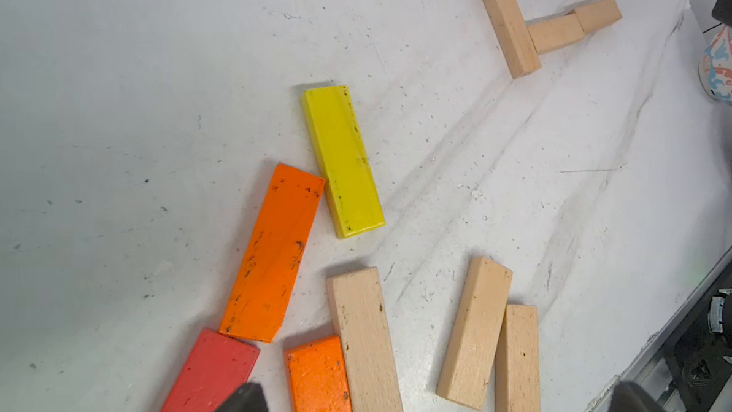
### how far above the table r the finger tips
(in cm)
about 16.2 cm

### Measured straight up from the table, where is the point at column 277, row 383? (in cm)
about 0.0 cm

